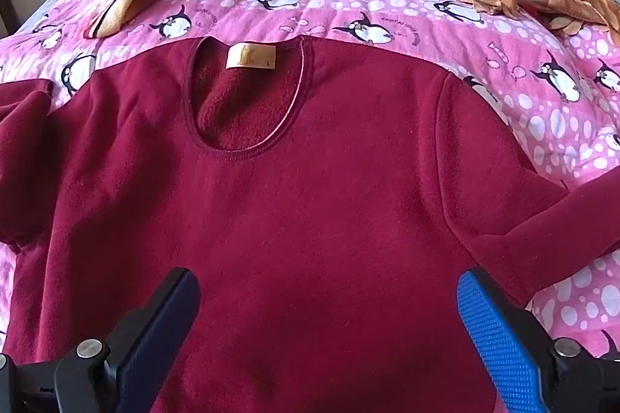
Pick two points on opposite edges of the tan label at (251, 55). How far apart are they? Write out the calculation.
Physical span ≈ 3.7 cm
Edges: (227, 55), (275, 56)
Apparent span = √((275 − 227)² + (56 − 55)²) = 48 px
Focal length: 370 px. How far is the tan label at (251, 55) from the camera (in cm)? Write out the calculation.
Depth = focal length × physical span ÷ apparent span = 370 × 3.7 ÷ 48 = 28.5 cm
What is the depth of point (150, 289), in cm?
21.1
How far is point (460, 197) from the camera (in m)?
0.226
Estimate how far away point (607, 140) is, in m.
0.276
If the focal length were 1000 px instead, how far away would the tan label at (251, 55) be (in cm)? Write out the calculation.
Depth = focal length × physical span ÷ apparent span = 1000 × 3.7 ÷ 48 = 77.1 cm
